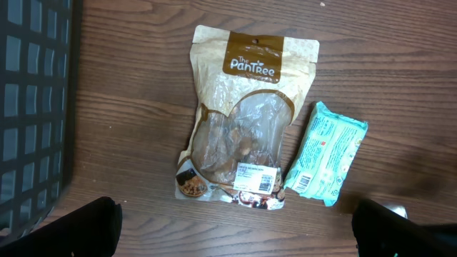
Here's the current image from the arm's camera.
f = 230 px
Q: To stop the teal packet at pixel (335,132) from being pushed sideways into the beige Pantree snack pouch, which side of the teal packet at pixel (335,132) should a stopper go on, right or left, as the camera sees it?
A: Left
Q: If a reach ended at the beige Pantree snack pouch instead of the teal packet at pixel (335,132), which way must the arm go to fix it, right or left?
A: Right
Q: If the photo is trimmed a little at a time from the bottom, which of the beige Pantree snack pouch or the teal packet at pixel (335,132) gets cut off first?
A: The teal packet
